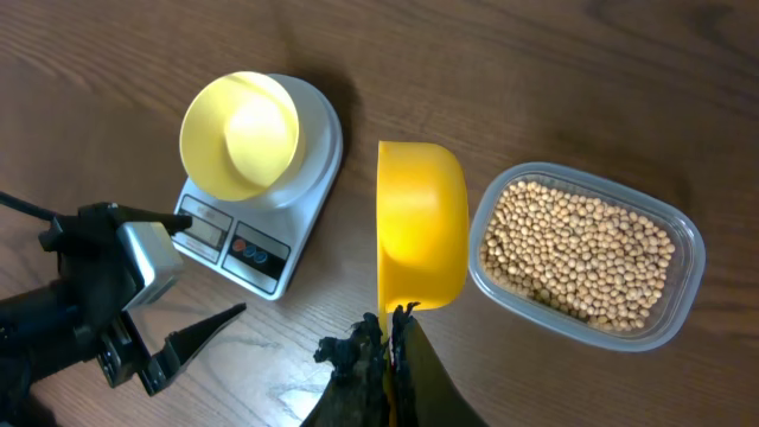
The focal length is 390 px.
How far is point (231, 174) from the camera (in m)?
0.384
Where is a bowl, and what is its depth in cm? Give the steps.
Location: (562, 178)
Endpoints: (555, 331), (614, 183)
Apparent size = sqrt((614 - 555)^2 + (331 - 183)^2) = 159 px
Physical size ≈ 12.2 cm
Distance = focal length * physical size / apparent size = 390 * 12.2 / 159 = 29.9 cm
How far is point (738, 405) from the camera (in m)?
0.319
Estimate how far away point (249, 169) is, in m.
0.386
